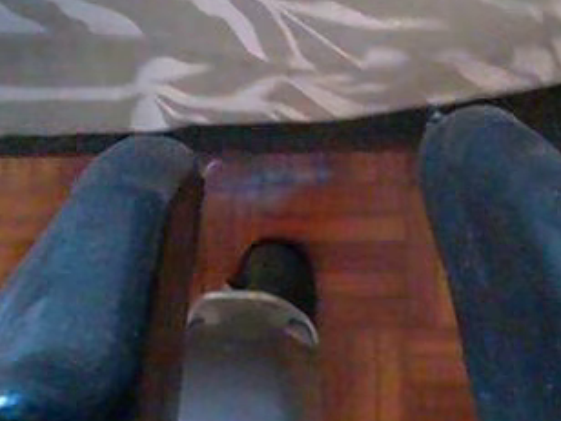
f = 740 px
1. Does the surface at [254, 219] appear deeper in the image than the surface at [70, 2]? (Y/N)
Y
2. So how far away from us is the surface at [549, 86] in this picture, in millimeters?
280 millimeters
3. What is the depth value of the surface at [510, 296], in millimeters?
69 millimeters
4. camera to the surface at [159, 88] distance pls
(Unit: millimeters)
244 millimeters
5. Depth estimate for the surface at [230, 112], please. (Unit: millimeters)
257 millimeters
6. Kindly provide the distance between the surface at [510, 296] and the surface at [254, 219]. (Unit: millimeters)
604 millimeters
7. How much distance lies between the surface at [549, 86] and the surface at [70, 2], point to point, in millimeters?
180 millimeters
8. Can you tell how far the surface at [268, 35] is from the camera, in millimeters?
225 millimeters
